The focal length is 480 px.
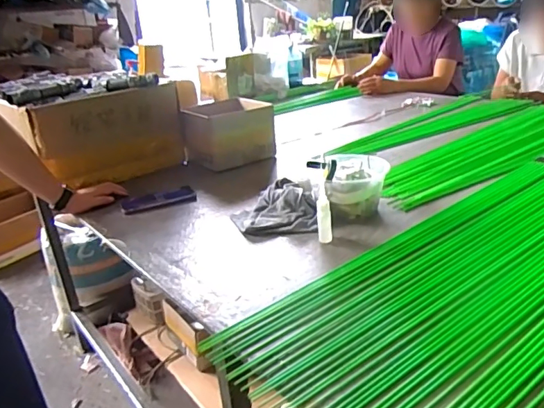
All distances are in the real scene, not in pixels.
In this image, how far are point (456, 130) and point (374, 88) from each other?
73.9 cm

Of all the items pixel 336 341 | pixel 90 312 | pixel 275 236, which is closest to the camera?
pixel 336 341

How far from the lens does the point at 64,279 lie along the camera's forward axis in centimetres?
204.4

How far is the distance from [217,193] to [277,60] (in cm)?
123.9

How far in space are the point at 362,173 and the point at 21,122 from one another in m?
0.821

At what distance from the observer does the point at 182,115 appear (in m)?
1.347

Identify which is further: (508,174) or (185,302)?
(508,174)

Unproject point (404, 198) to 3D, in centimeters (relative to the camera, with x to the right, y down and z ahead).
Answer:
(27.6, -1.1, 99.4)

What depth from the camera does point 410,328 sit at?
2.009 ft

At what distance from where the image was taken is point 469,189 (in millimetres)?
994

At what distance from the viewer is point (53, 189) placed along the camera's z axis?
1.147 meters

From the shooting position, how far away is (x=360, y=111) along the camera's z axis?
1753 mm

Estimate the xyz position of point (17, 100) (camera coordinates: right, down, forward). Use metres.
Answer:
(-0.585, -0.237, 1.153)

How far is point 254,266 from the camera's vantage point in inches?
31.86

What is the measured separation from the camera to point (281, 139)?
5.022ft

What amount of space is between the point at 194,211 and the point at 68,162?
39.3cm

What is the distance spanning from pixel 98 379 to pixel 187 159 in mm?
1070

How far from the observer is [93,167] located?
1.291 meters

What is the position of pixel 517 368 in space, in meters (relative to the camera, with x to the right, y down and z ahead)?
(0.277, 0.185, 0.526)

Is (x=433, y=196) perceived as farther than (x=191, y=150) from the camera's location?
No

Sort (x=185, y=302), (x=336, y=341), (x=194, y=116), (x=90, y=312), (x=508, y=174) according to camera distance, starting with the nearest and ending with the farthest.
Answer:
(x=336, y=341) → (x=185, y=302) → (x=508, y=174) → (x=194, y=116) → (x=90, y=312)

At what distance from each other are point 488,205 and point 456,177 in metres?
0.176

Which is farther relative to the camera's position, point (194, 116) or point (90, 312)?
point (90, 312)
